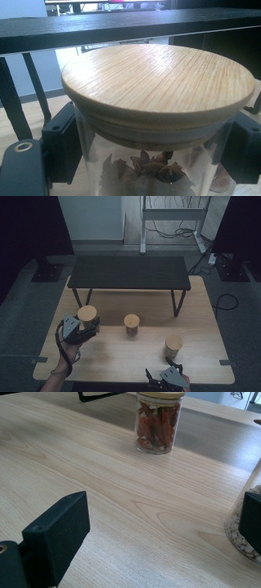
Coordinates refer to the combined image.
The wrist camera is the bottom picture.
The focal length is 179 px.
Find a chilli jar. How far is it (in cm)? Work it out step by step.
Position in the image: (157, 423)
Opposite edges: (135, 421), (177, 423)
Size in pixels = √((177 - 135)² + (423 - 421)²) = 42 px
Real size ≈ 4.8 cm
Distance = focal length × real size / size in pixels = 179 × 4.8 / 42 = 20.5 cm
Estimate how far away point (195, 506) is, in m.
0.149
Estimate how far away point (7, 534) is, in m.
0.112
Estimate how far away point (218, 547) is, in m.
0.119
